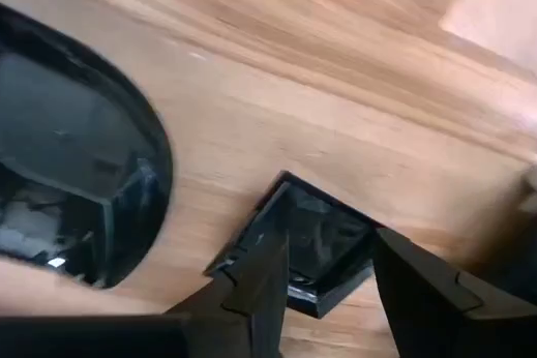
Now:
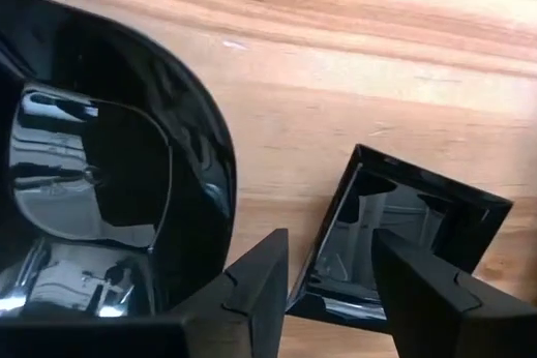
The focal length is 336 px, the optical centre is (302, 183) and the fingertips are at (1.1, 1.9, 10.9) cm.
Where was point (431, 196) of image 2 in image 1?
[345, 218]
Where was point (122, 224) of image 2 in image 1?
[79, 180]
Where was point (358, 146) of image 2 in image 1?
[285, 171]
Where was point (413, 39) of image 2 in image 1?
[366, 87]
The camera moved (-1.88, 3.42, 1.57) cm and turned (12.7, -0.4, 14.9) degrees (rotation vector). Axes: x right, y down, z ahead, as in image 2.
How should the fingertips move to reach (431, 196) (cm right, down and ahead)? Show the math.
In image 1: (345, 218)
Lens distortion: small
With the camera's turn undone = (345, 218) rotated by (-12.7, 0.4, -14.9) degrees = (367, 282)
Disparity in y = 282 − 196 = 86 px
Pixels from centre = 282 − 183 = 99 px
Depth = (focal length × move down − pixels from centre × move ahead) ÷ disparity = (336 × 3.42 − 99 × 1.57) ÷ 86 = (1149.12 − 155.43) ÷ 86 = 993.69 ÷ 86 = 11.6 cm
Right of the camera = (x − centre x) × depth ÷ focal length = (431 − 302) × 11.6 ÷ 336 = 4.5 cm
Down from the camera = (y − centre y) × depth ÷ focal length = (196 − 183) × 11.6 ÷ 336 = 0.4 cm
Offset = (right, down, depth) − fingertips = (4.5, 0.4, 11.6) − (1.1, 1.9, 10.9) = (3.4, -1.5, 0.7) cm
If I closed now, would that point be between the fingertips? maybe
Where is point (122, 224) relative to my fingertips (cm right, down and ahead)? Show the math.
In image 1: (79, 180)
Lens distortion: small
With the camera's turn undone = (79, 180) rotated by (-12.7, 0.4, -14.9) degrees = (90, 315)
Disparity in y = 315 − 224 = 91 px
Pixels from centre = 315 − 183 = 132 px
Depth = (focal length × move down − pixels from centre × move ahead) ÷ disparity = (336 × 3.42 − 132 × 1.57) ÷ 91 = (1149.12 − 207.24) ÷ 91 = 941.88 ÷ 91 = 10.4 cm
Right of the camera = (x − centre x) × depth ÷ focal length = (122 − 302) × 10.4 ÷ 336 = -5.6 cm
Down from the camera = (y − centre y) × depth ÷ focal length = (224 − 183) × 10.4 ÷ 336 = 1.3 cm
Offset = (right, down, depth) − fingertips = (-5.6, 1.3, 10.4) − (1.1, 1.9, 10.9) = (-6.7, -0.6, -0.5) cm
If I closed now, would that point be between the fingertips? no
